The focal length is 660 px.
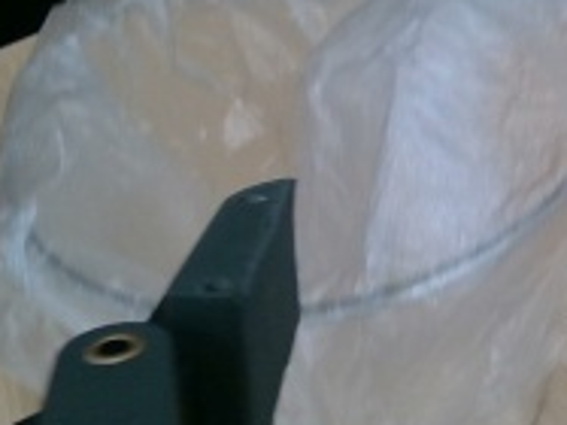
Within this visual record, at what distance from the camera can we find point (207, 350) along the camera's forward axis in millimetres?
74

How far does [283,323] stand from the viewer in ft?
0.300

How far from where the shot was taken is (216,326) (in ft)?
0.240

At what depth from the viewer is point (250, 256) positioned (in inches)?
3.13

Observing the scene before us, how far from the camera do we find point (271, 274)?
0.085 m

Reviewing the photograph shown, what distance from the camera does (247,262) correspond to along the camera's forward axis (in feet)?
0.256

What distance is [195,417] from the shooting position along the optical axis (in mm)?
77

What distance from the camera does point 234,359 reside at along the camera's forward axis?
7.4 centimetres

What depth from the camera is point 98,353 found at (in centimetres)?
7.0
